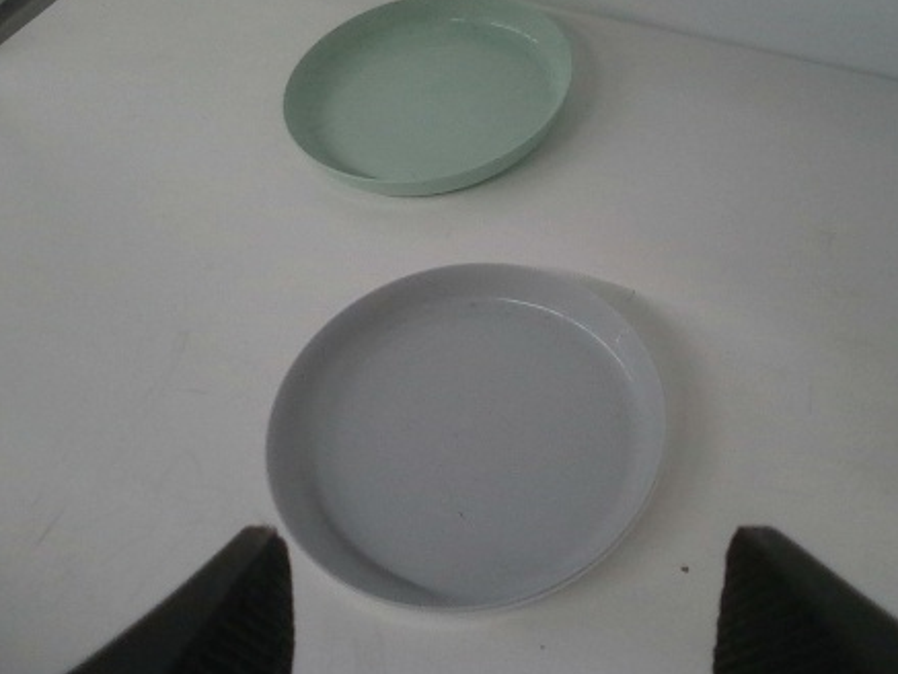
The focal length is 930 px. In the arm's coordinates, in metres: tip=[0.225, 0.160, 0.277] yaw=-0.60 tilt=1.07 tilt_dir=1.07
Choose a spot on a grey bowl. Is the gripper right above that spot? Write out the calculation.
Grey bowl: at (463, 428)
Spot straight below the gripper: below the image
Gap right in the image ~ -0.050 m
Gap up in the image ~ 0.211 m
Image right, in the arm's axes = (cos(yaw), sin(yaw)) = (cos(-0.60), sin(-0.60)) = (0.825, -0.565)
Image up, in the arm's axes = (-sin(yaw), cos(yaw)) = (0.565, 0.825)
Move = gap right * image right + gap up * image up = -0.050 * (0.825, -0.565) + 0.211 * (0.565, 0.825) = (0.078, 0.202) m
New position = tip + move = (0.225, 0.160) + (0.078, 0.202) = (0.303, 0.362) m
Distance to move = sqrt(0.078**2 + 0.202**2) = 0.217 m
Lined up (within 0.02 m)? 0.217 >= 0.02, so no
